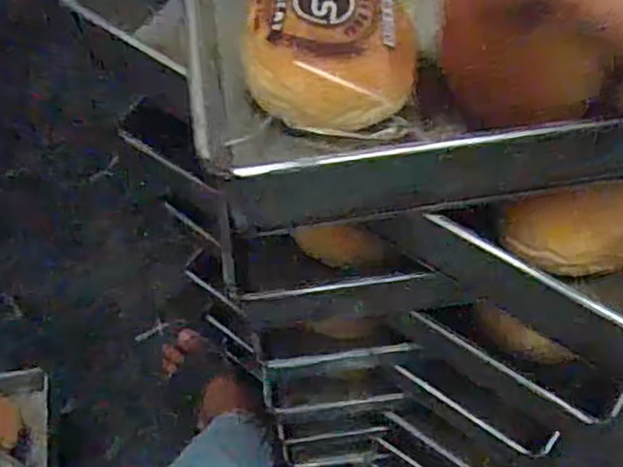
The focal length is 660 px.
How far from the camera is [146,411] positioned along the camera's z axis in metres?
0.960

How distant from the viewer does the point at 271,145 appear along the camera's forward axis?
337 millimetres

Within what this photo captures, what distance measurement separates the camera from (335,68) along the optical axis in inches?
12.49

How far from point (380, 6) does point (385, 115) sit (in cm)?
5.4

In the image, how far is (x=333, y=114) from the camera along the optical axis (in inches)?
12.78

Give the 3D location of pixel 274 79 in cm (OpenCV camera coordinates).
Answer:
(-1.7, -7.3, 32.9)

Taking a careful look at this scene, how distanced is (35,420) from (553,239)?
774mm

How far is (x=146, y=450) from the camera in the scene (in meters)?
0.937

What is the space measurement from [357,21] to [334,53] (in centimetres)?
2.2

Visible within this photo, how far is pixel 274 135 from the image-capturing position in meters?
0.336

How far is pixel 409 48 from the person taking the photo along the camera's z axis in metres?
0.342

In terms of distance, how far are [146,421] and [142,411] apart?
16 mm

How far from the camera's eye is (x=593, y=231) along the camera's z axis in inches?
13.75

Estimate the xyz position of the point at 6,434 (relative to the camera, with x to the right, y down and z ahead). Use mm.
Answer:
(-390, 260, 872)

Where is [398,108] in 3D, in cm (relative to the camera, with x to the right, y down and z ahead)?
(4.4, -6.1, 32.9)

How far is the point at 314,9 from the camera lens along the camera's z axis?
1.061 feet
